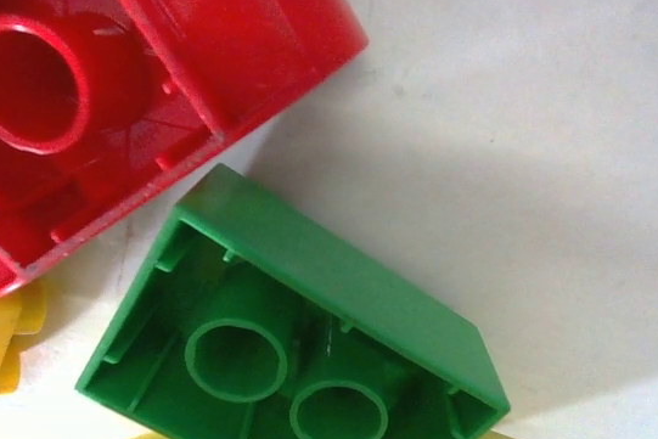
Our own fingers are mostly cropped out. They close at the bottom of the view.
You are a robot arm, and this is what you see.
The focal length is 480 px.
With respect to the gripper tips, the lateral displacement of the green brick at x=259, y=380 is 1 cm to the left.
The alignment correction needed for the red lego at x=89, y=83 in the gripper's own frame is 2 cm to the left and 7 cm up.
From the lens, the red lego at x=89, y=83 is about 5 cm away.
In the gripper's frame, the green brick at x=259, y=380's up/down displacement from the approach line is 3 cm up.
